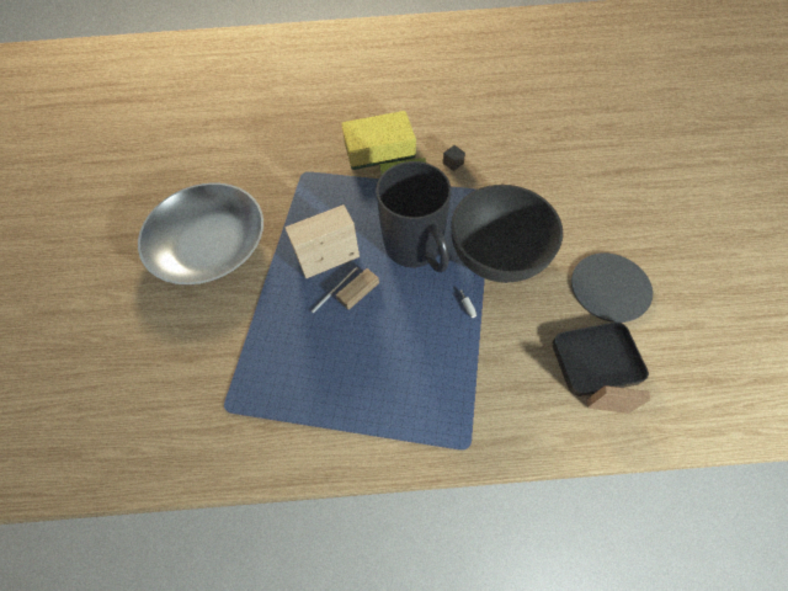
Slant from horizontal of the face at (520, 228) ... 42 deg
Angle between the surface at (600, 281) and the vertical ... 90 deg
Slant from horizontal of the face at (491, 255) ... 0 deg
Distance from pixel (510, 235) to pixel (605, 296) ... 14 centimetres
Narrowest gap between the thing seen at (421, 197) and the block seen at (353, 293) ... 3 centimetres
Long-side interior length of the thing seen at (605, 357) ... 8 centimetres
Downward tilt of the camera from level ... 62 deg
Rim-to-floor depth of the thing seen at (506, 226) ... 6 centimetres
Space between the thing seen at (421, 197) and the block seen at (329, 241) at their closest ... 3 centimetres
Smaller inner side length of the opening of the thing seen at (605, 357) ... 7 centimetres
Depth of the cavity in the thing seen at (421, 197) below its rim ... 10 centimetres
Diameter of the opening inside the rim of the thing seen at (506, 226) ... 12 centimetres
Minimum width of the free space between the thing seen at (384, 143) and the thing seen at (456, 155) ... 4 centimetres
